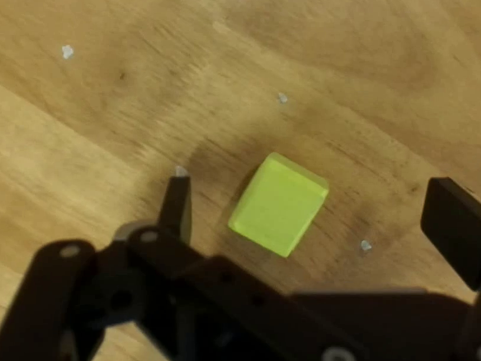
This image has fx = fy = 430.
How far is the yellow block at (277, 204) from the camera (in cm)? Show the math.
Actual size ≈ 3.1 cm
Opposite edges: (246, 186), (311, 223)
Size in the image = √((311 - 246)² + (223 - 186)²) = 75 px
Distance = focal length · actual size / size in the image = 430 · 3.1 / 75 = 17.8 cm
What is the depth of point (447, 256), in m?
0.14
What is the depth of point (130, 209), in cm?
20.3
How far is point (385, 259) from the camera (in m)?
0.20
